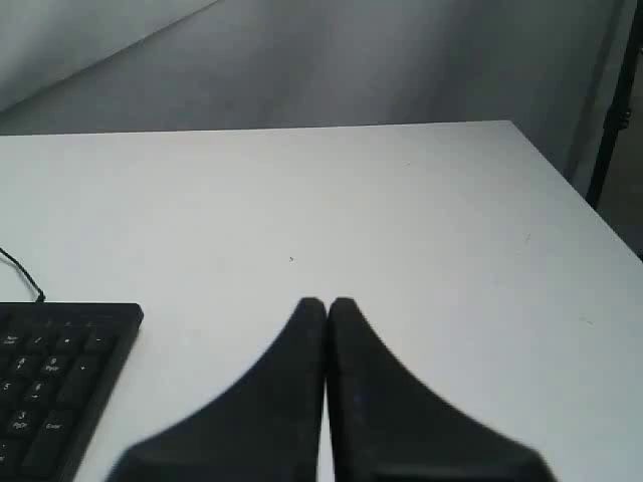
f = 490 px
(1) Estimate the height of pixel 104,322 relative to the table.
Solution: It's 0.017 m up.
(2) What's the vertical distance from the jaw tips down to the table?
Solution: I'd estimate 0.171 m.
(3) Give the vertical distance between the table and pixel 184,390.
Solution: It's 0.000 m up.
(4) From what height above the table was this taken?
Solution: It's 0.266 m up.
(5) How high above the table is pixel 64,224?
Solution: It's 0.000 m up.
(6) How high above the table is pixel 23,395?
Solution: It's 0.018 m up.
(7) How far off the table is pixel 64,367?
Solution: It's 0.019 m up.
